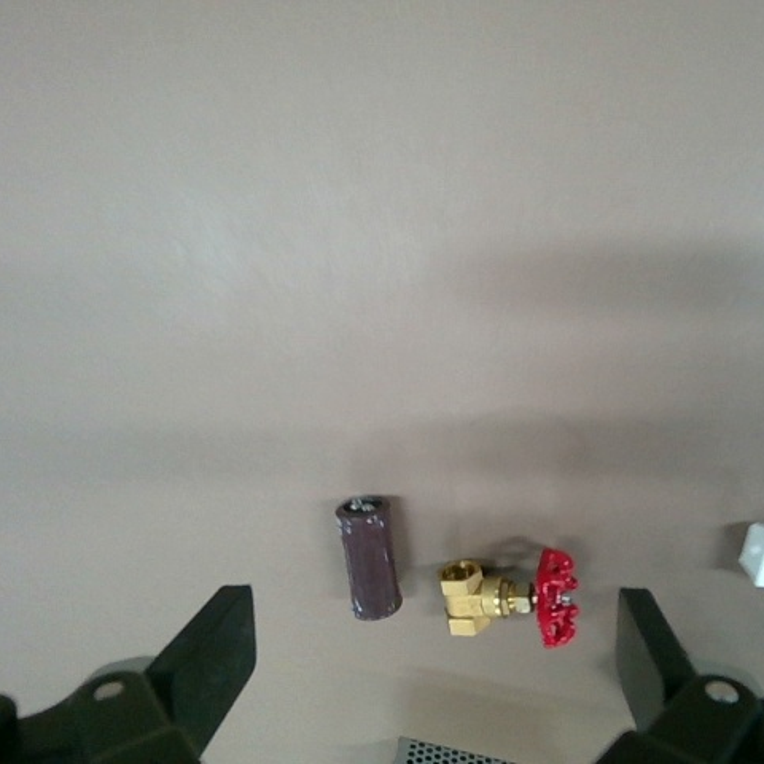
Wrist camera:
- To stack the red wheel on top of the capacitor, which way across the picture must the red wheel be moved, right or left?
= left
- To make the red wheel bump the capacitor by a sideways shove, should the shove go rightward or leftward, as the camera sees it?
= leftward
